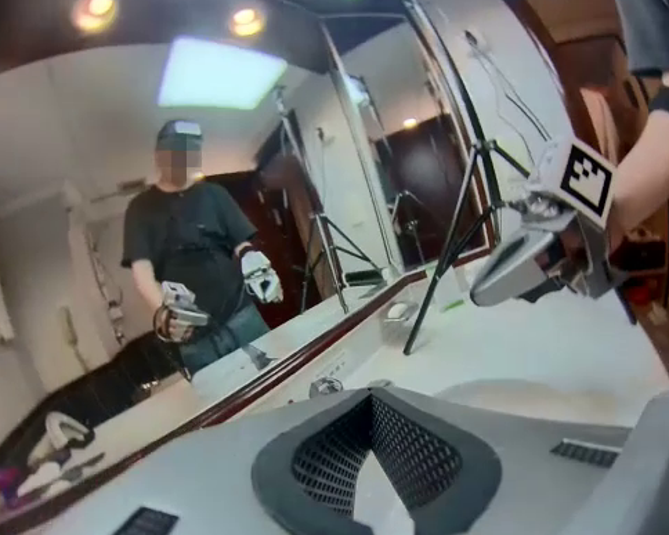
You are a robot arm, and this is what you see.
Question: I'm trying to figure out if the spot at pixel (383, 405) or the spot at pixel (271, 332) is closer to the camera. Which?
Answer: spot at pixel (383, 405)

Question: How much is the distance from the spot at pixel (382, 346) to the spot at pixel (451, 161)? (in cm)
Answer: 78.7

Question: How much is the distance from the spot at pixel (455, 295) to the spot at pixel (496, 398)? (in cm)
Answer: 38.4

